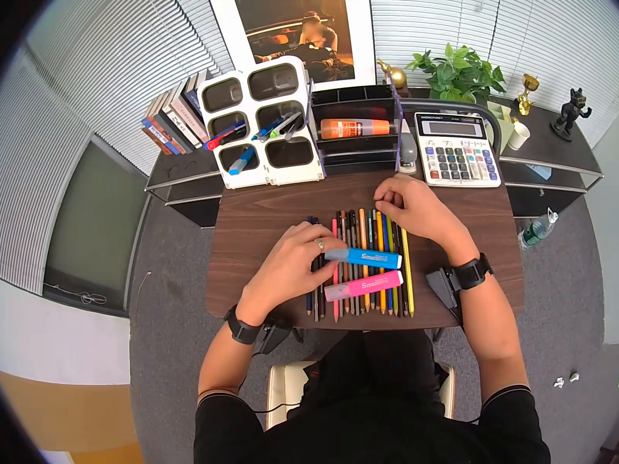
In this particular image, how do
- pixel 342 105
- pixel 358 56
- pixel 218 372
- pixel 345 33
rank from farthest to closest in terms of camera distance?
pixel 358 56 > pixel 345 33 > pixel 342 105 > pixel 218 372

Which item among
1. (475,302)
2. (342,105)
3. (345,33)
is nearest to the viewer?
(475,302)

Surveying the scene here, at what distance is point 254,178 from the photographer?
447 millimetres

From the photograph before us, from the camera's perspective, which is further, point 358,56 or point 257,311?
point 358,56

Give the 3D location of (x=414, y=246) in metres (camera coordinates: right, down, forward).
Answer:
(0.167, 0.022, 0.354)

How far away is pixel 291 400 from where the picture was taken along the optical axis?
1.907 ft

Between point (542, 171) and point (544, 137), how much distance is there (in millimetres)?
153

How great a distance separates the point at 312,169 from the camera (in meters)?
0.413

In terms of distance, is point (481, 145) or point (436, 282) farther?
point (481, 145)

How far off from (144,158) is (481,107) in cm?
198.8

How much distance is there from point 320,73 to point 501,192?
0.723 meters

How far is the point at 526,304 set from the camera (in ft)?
2.611

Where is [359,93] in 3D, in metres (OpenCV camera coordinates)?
(0.072, -0.216, 0.318)

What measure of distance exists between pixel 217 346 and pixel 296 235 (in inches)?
8.26

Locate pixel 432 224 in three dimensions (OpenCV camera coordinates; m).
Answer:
(0.161, -0.011, 0.284)

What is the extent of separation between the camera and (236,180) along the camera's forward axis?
463 mm

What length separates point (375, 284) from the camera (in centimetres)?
33.7

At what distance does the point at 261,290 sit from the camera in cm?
30.3

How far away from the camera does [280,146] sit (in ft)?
1.549

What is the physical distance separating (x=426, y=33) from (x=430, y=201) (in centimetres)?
76.0

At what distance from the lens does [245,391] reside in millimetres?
961

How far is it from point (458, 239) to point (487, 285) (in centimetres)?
7.6

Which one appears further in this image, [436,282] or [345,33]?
[345,33]
